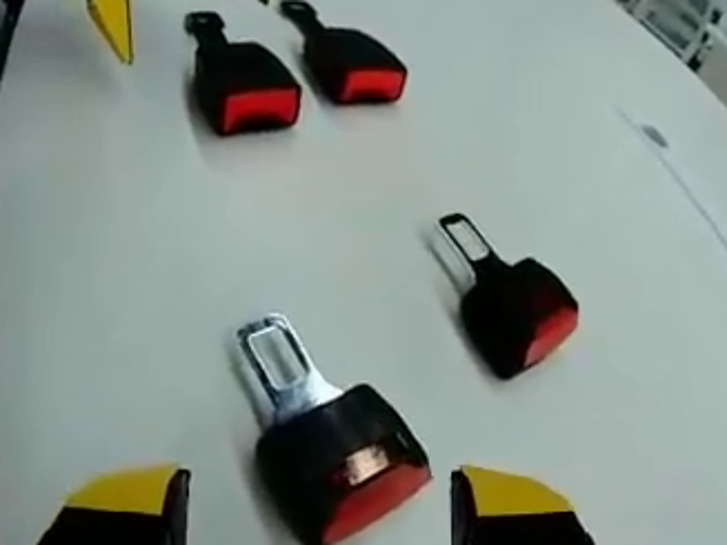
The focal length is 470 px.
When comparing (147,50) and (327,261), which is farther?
(147,50)

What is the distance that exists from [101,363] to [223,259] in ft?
0.251

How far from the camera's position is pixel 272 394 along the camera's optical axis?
0.185 m

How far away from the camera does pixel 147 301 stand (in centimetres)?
19.4

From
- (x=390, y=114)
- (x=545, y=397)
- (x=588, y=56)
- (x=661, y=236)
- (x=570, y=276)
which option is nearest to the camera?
(x=545, y=397)

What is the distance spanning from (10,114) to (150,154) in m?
0.108

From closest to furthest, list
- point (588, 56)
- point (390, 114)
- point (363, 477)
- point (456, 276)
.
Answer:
point (363, 477) < point (456, 276) < point (390, 114) < point (588, 56)

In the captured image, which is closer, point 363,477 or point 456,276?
point 363,477

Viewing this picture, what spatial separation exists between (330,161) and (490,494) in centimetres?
22.2

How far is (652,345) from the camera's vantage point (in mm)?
281

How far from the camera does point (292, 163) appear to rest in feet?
0.872

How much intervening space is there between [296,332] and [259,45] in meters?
0.190

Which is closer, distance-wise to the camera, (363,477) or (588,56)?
(363,477)

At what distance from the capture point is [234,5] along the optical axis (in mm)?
360

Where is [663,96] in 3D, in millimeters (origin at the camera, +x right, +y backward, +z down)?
(482, -597, -261)

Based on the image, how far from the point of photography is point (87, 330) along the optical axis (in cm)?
17.7

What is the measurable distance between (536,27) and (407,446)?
0.596 meters

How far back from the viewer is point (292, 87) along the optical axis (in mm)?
251

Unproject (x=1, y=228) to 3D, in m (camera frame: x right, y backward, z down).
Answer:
(-0.180, -0.185, -0.020)

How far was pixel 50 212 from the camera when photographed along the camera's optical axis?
7.86 inches

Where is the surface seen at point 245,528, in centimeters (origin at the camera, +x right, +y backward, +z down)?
(-4.2, -15.8, 9.9)

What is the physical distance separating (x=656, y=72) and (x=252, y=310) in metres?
0.829

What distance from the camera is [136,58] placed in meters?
0.284
